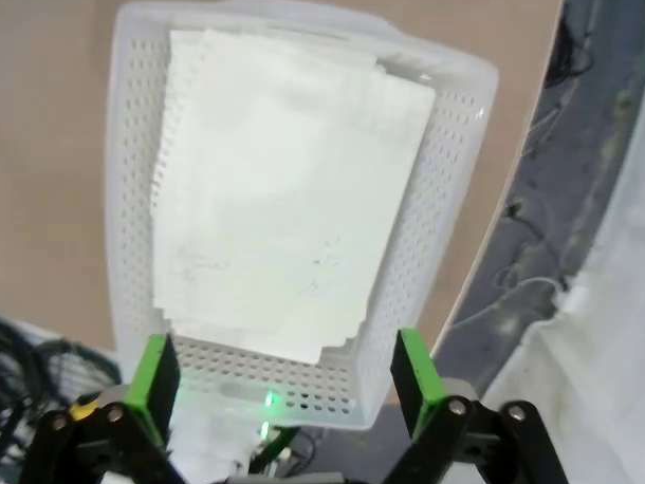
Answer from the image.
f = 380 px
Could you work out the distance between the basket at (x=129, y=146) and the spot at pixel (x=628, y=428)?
~132.5 centimeters
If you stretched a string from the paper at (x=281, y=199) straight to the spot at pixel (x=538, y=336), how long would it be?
~141.2 centimeters
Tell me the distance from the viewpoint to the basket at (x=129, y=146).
~21.8 centimeters
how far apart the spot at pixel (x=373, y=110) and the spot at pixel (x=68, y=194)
~26.6 centimeters
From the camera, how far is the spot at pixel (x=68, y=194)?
~28.6 centimeters
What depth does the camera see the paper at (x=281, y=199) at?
~29.1 centimeters
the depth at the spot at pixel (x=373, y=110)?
~26.3 centimeters
